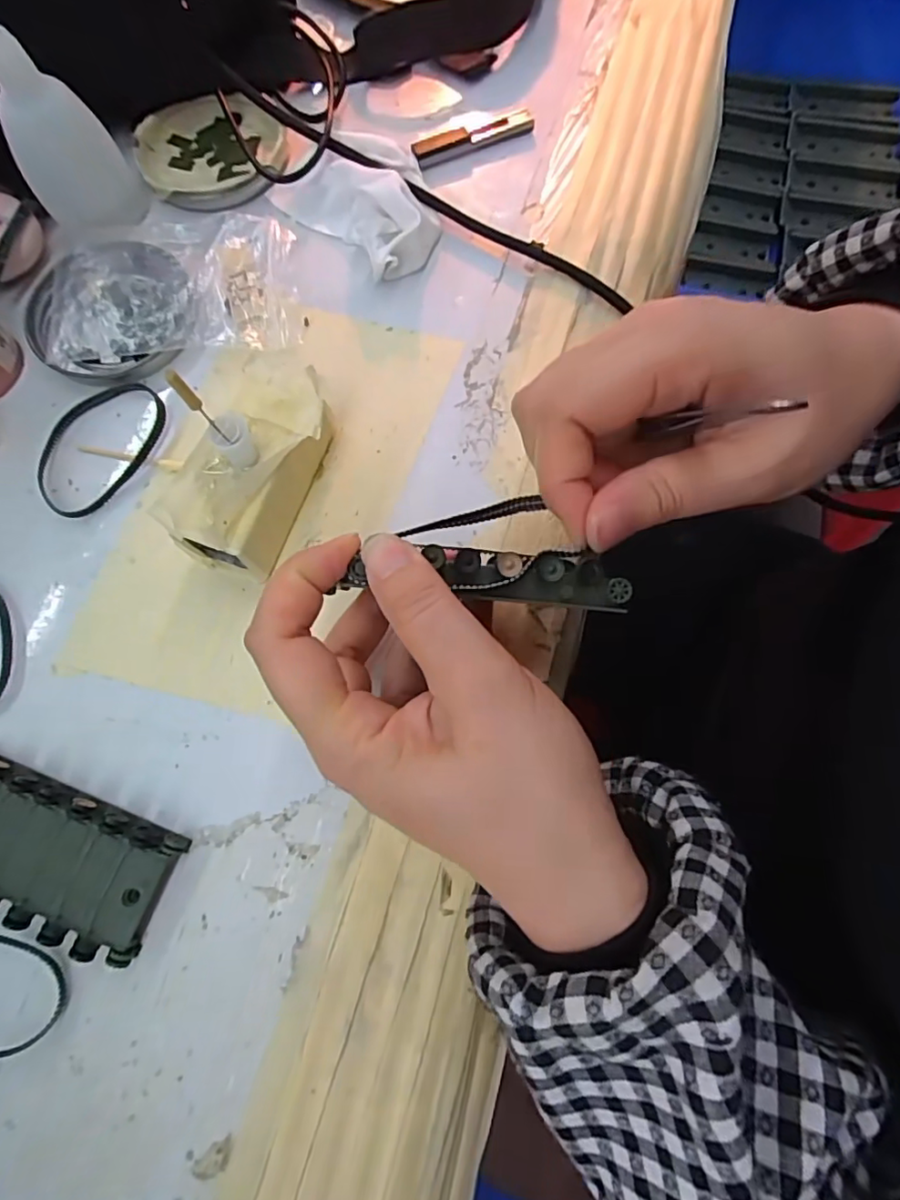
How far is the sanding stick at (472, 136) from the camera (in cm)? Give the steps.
Edges: (413, 155), (531, 115)
Physical size ≈ 6.7 cm
Apparent size = √((531 − 413)² + (155 − 115)²) = 125 px
Focal length ≈ 560 px
Depth = focal length × physical size ÷ apparent size = 560 × 6.7 ÷ 125 = 30.0 cm
